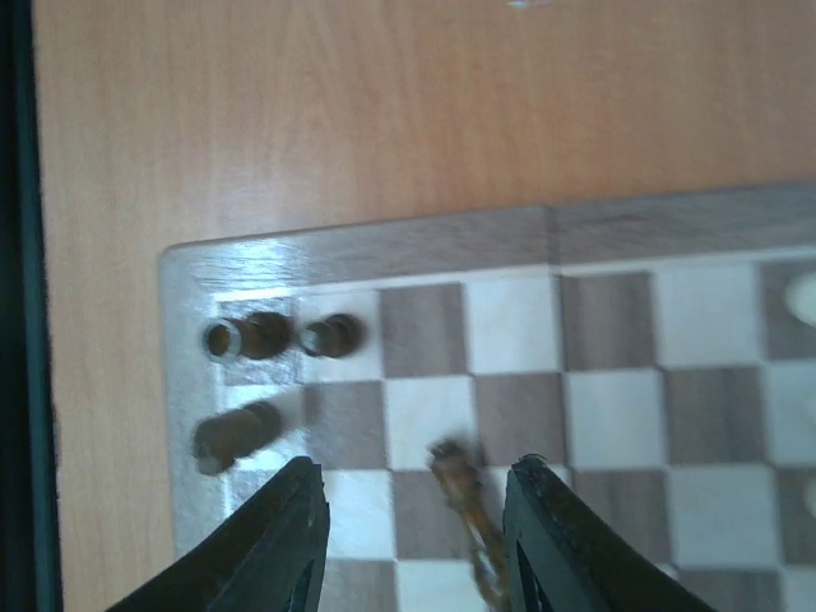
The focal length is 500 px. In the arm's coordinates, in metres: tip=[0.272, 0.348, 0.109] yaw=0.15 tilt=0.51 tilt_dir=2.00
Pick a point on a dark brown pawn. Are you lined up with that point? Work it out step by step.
Dark brown pawn: pixel (227, 436)
Going straight down, the gripper lands at: (448, 417)
Offset right in the image ≈ -0.062 m
Offset up in the image ≈ -0.003 m
Image right, in the arm's axes = (cos(yaw), sin(yaw)) = (cos(0.15), sin(0.15)) = (0.989, 0.149)
Image up, in the arm's axes = (-sin(yaw), cos(yaw)) = (-0.149, 0.989)
Move = offset right × image right + offset up × image up = -0.062 × (0.989, 0.149) + (-0.003) × (-0.149, 0.989) = (-0.061, -0.012) m
New position = tip + move = (0.272, 0.348) + (-0.061, -0.012) = (0.211, 0.336) m
Length of the move = √((-0.061)² + (-0.012)²) = 0.062 m
Lined up (within 0.02 m)? 0.062 ≥ 0.02, so no
